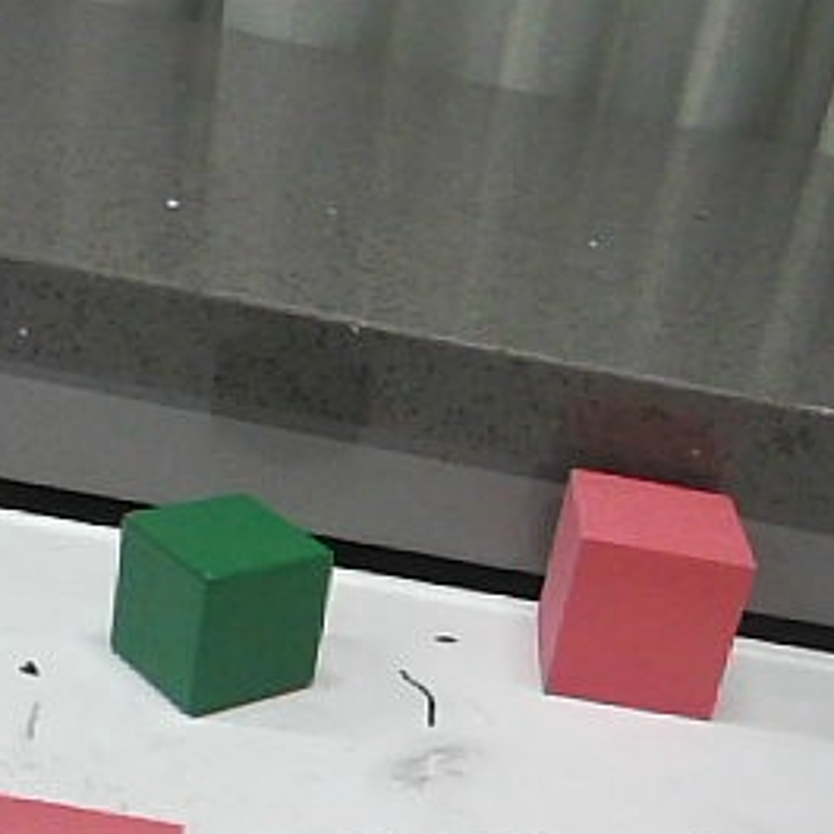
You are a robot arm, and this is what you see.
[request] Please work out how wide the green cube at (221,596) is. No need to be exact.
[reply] ~0.06 m
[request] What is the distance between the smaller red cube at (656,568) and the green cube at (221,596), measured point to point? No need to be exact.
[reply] ~0.14 m
